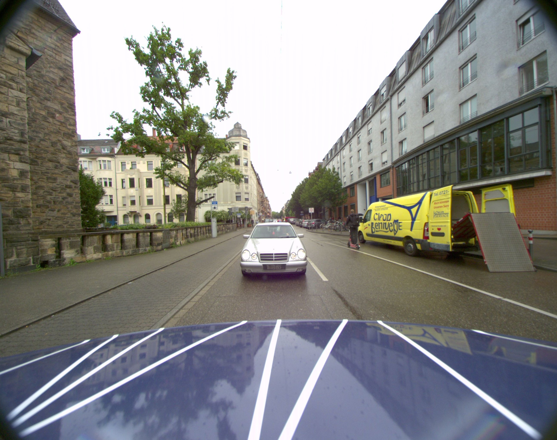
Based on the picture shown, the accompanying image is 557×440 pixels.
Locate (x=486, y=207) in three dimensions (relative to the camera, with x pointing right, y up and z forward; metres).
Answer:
(7.00, 0.49, 6.63)

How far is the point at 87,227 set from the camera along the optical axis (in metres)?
12.8

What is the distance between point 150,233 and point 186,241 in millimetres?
3547

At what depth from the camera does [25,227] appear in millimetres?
5883

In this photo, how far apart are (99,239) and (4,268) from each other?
2325mm

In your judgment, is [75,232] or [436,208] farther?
[75,232]

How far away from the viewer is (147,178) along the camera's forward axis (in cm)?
4040

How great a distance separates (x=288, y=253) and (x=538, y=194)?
15.0 metres

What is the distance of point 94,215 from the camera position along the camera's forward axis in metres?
13.2

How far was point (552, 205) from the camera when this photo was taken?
33.0 feet

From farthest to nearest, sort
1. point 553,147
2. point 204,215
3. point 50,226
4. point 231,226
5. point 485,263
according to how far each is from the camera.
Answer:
1. point 204,215
2. point 231,226
3. point 553,147
4. point 50,226
5. point 485,263

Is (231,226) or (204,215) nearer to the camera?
(231,226)

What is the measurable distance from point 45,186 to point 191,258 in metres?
6.89

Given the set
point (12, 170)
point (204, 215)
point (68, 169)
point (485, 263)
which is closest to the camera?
point (485, 263)

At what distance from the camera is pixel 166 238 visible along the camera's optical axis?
1068cm

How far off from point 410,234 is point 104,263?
11.9 m

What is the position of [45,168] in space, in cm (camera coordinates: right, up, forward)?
(-1007, 232, 839)

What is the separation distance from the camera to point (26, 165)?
597cm

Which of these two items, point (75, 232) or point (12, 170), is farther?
point (75, 232)

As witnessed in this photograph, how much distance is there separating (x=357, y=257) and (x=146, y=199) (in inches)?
1755

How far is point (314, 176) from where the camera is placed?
43718 mm

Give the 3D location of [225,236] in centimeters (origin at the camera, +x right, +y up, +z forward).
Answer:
(-529, -139, 1905)

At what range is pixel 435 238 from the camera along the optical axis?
639 cm
